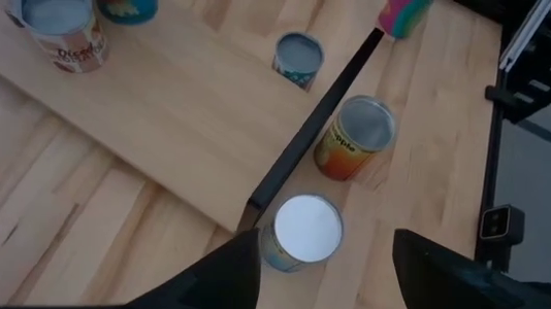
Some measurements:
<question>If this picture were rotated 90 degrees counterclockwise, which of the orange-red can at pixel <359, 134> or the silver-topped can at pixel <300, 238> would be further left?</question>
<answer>The orange-red can</answer>
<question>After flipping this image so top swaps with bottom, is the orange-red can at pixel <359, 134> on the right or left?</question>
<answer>Right</answer>
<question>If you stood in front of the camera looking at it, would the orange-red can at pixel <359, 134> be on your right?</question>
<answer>No</answer>
